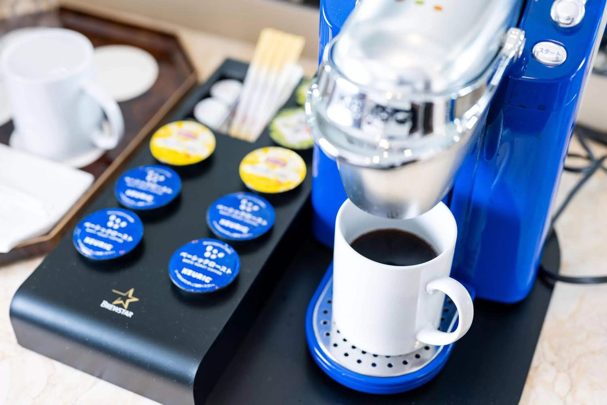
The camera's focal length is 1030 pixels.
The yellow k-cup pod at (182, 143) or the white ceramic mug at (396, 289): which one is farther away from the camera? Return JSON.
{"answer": "yellow k-cup pod"}
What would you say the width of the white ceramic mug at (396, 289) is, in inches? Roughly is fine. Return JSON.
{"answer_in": 3}
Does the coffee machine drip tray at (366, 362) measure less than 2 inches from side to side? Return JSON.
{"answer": false}
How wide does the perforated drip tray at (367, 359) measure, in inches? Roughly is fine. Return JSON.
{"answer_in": 4}
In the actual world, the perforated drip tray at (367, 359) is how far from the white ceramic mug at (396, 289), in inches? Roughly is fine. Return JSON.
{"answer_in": 3}
